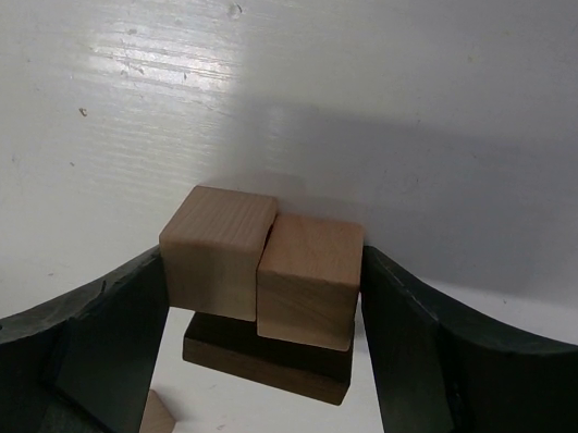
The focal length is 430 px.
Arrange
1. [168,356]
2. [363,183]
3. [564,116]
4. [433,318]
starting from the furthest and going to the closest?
1. [168,356]
2. [363,183]
3. [564,116]
4. [433,318]

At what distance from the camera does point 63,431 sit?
78 mm

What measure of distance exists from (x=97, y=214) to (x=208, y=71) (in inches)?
3.01

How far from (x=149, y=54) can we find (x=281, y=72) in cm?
4.0

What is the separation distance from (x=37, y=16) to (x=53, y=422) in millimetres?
113

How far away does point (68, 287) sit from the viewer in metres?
0.19

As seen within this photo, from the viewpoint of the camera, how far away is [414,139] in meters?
0.12

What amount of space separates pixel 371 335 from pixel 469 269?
0.04m

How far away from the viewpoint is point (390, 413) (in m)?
0.11

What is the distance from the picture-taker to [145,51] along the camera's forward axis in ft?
0.40

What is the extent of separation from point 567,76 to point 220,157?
9.9 centimetres

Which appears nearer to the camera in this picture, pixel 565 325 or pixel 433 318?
pixel 433 318

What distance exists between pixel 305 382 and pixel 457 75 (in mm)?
109

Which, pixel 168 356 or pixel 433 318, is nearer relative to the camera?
pixel 433 318

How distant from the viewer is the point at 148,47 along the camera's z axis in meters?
0.12

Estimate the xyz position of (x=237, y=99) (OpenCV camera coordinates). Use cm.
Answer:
(-1.5, -3.5, 12.7)

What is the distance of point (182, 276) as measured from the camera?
5.21 inches

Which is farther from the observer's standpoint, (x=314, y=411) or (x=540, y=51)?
(x=314, y=411)

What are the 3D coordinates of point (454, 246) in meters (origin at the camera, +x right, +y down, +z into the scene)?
(0.054, 0.010, 0.142)

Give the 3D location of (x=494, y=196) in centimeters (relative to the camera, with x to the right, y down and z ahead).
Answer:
(6.2, -0.6, 12.9)

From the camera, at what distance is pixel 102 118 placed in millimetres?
139

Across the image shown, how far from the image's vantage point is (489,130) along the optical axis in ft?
0.39

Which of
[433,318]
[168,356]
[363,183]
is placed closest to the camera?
[433,318]
